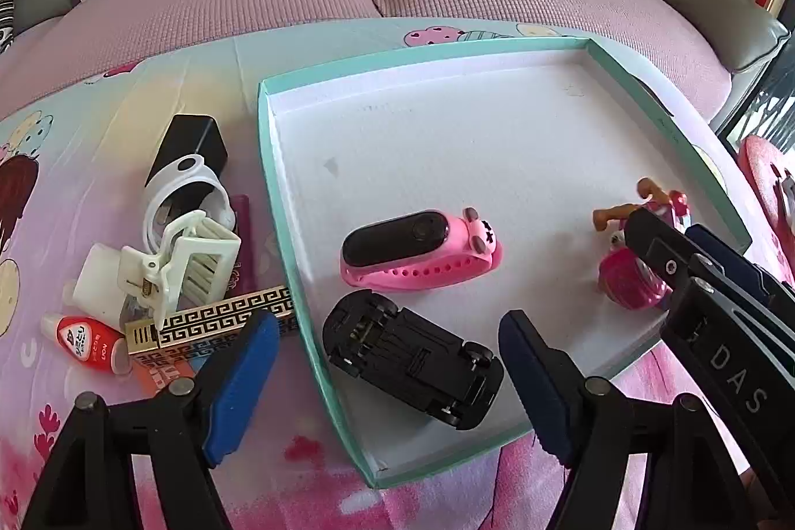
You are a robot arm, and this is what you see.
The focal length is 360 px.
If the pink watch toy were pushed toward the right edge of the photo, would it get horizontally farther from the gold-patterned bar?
Yes.
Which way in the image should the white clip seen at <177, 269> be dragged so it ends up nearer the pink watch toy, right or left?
Right.
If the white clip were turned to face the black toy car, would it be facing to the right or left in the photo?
Right.
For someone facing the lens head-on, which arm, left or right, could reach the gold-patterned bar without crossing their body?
Right.
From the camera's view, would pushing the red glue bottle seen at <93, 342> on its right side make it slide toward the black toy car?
No.
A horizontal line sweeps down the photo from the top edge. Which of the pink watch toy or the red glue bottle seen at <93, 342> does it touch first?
The pink watch toy.
